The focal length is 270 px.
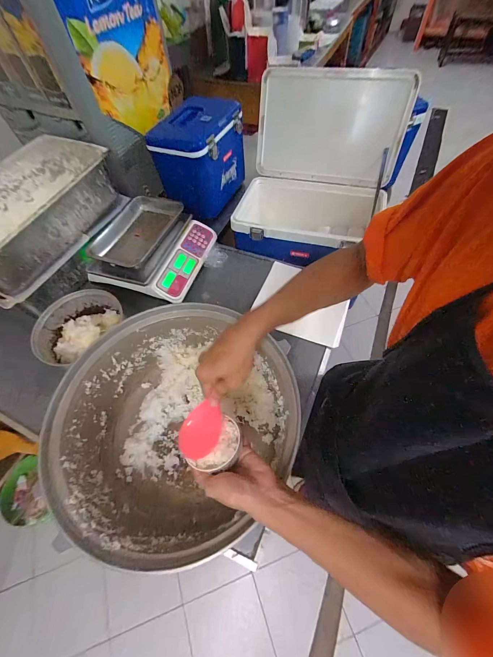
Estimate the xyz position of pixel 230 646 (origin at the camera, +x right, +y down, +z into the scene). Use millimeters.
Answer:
(-66, 1274, 1098)

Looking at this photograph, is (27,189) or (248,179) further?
(248,179)

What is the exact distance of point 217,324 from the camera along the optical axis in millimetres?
666

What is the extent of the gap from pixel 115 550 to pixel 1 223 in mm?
1015

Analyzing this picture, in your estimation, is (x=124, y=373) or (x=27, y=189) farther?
(x=27, y=189)

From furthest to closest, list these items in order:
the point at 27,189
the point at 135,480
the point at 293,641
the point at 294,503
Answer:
the point at 293,641 > the point at 27,189 > the point at 135,480 > the point at 294,503

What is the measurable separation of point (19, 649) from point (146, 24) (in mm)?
2516

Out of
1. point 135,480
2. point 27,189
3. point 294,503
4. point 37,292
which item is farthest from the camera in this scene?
point 27,189

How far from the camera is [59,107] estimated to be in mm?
833

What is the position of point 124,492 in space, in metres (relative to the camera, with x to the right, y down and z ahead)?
(-0.272, 0.365, 0.612)

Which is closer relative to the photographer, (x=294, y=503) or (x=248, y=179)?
(x=294, y=503)

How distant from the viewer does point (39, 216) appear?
2.363 feet

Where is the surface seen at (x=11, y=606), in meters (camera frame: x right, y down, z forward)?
(-1.154, 1.363, 1.346)

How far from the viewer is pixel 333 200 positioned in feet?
3.434

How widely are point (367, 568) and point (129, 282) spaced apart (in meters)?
0.829

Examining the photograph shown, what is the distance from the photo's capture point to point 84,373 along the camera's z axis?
0.575 metres

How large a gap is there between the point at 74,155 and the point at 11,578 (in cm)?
184.3

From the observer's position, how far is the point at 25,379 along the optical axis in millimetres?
749

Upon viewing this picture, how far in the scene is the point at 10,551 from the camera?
132.2 cm

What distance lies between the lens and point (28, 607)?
1.345 metres

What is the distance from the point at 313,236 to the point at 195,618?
1598mm

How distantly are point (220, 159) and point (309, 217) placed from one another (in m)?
0.401

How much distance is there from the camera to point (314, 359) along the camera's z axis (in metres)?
0.775
